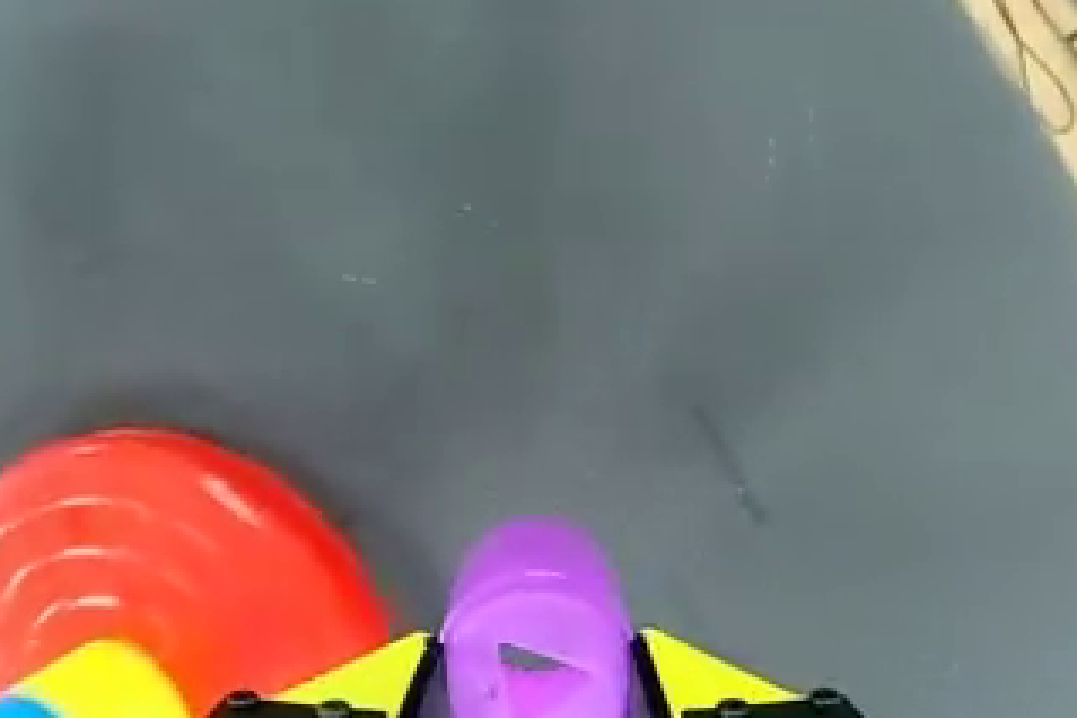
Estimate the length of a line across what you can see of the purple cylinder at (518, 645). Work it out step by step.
Real size ≈ 3.0 cm
Edges: (441, 645), (631, 645)
Size in pixels = 631 - 441 = 190 px
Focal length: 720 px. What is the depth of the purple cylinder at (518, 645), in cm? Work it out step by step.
Depth = focal length * real size / size in pixels = 720 * 3.0 / 190 = 11.4 cm
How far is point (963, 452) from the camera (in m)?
0.223
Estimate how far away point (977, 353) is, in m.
0.225
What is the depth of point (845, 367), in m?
0.221
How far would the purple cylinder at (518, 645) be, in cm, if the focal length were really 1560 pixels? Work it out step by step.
Depth = focal length * real size / size in pixels = 1560 * 3.0 / 190 = 24.6 cm
